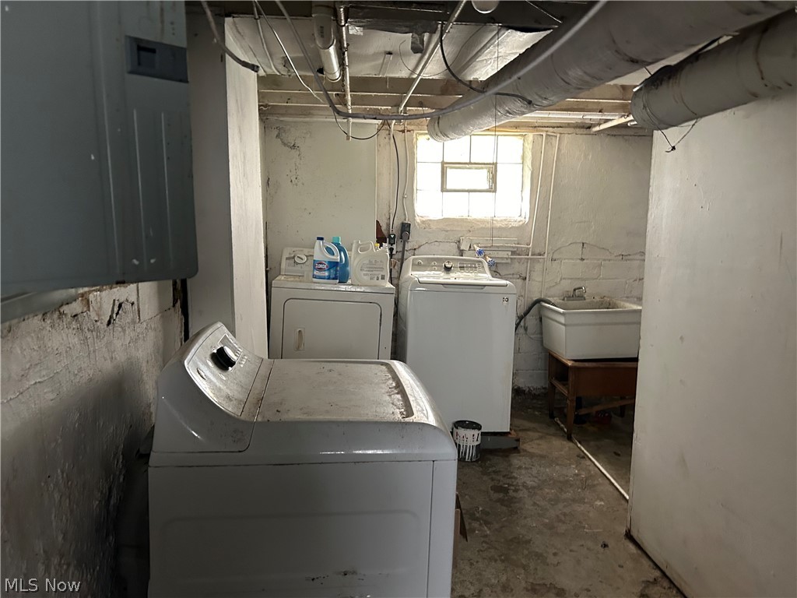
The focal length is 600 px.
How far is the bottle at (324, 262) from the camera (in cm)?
368.5
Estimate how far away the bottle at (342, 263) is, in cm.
366.0
